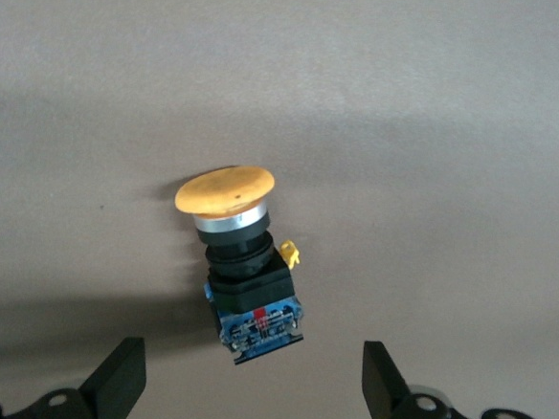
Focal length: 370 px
How far back from the lens is the button at x=241, y=265? Reply in plain English.
Answer: The button at x=241, y=265 appears at a camera distance of 14.3 centimeters.
camera to the point at x=385, y=278 distance pls
Reply in plain English.
Answer: In camera coordinates, the point at x=385, y=278 has a depth of 20.4 centimeters.
Report the depth difference of the point at x=510, y=403 with respect to the point at x=424, y=140. Reply in plain English.
Answer: Behind the point at x=424, y=140, at a greater camera distance, sits the point at x=510, y=403, by 7.9 centimeters.
